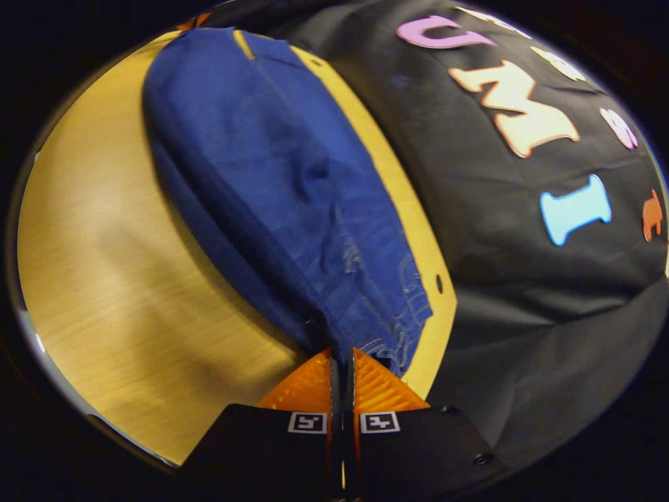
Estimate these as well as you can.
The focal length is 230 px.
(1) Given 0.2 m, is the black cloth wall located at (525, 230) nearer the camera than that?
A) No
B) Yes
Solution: A)
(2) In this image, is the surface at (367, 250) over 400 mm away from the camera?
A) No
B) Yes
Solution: A)
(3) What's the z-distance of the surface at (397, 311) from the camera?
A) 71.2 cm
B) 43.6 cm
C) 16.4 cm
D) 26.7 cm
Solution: D)
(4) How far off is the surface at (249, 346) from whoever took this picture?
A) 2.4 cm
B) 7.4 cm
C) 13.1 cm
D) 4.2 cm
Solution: C)
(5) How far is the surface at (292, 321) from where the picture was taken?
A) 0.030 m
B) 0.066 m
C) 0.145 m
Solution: C)
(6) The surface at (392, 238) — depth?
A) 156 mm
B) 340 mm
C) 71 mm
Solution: B)
